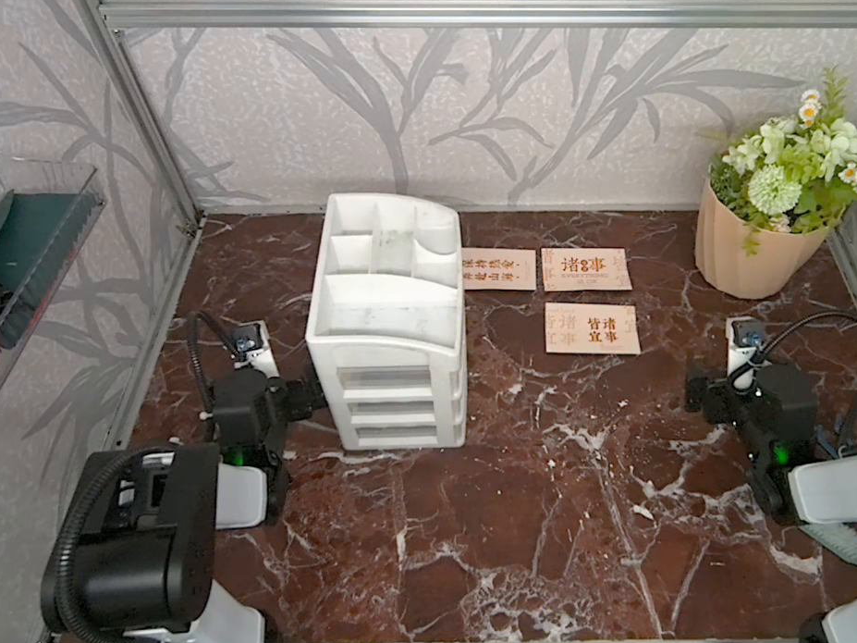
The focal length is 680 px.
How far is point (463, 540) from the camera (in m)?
0.86
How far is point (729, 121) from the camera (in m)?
1.14
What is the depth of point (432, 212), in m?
0.91
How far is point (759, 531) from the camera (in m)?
0.87
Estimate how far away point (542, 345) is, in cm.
105.0
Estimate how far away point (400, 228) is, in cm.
92.2
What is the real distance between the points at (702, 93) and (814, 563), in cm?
69.8
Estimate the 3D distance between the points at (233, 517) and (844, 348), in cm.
90.1
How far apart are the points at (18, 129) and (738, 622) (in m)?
1.05
